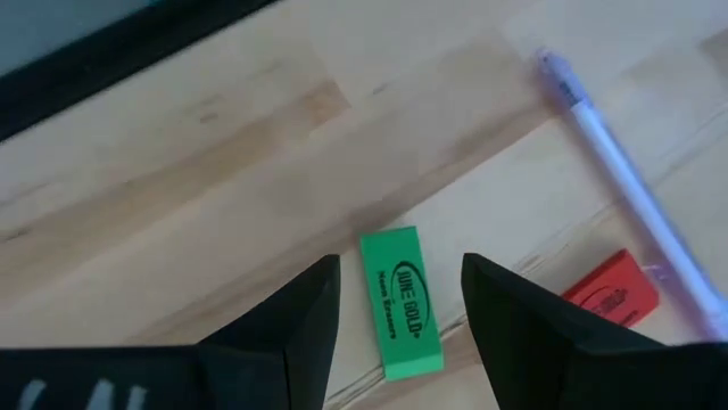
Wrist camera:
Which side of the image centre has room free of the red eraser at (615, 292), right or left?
Left
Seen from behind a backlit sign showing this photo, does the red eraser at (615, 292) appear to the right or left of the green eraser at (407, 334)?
Left
